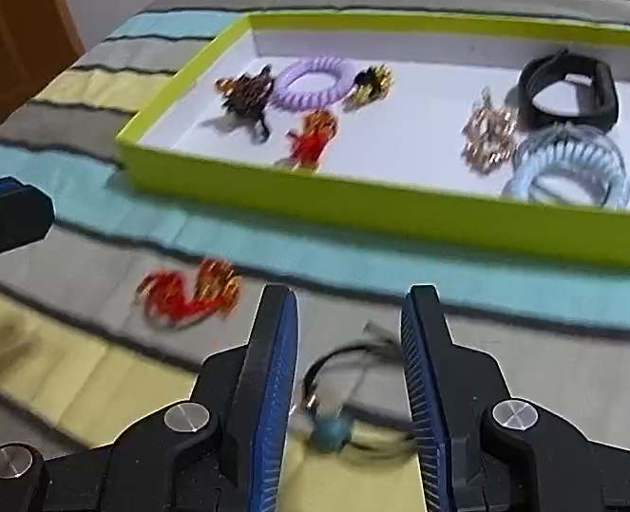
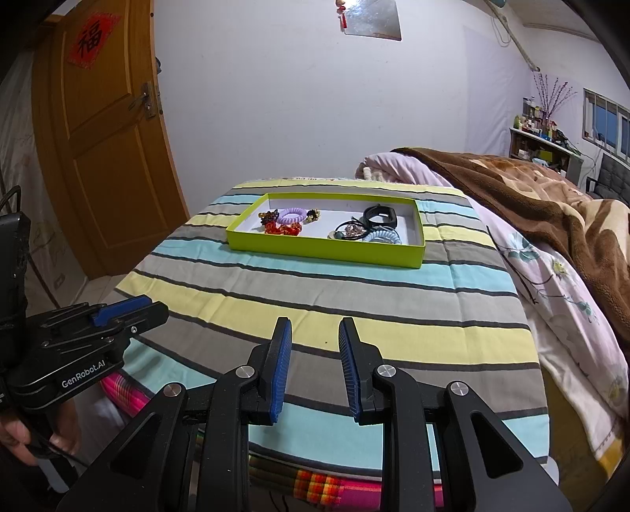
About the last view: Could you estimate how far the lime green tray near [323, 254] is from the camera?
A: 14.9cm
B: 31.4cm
B
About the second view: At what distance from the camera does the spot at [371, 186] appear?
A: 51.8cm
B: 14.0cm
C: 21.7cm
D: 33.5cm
A
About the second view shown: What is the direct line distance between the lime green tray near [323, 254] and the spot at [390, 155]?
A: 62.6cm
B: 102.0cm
A
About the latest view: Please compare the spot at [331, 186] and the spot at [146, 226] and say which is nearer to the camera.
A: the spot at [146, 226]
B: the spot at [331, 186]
B
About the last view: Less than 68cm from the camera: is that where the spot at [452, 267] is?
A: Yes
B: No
A
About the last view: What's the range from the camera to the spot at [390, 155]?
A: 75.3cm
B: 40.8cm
A
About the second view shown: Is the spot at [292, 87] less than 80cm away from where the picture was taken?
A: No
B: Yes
A
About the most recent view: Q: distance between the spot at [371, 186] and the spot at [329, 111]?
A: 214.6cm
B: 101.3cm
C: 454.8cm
B
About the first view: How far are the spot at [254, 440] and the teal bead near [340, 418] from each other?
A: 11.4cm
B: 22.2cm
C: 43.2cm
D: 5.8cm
A
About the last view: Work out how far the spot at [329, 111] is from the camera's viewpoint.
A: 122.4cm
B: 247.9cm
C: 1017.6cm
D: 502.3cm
A
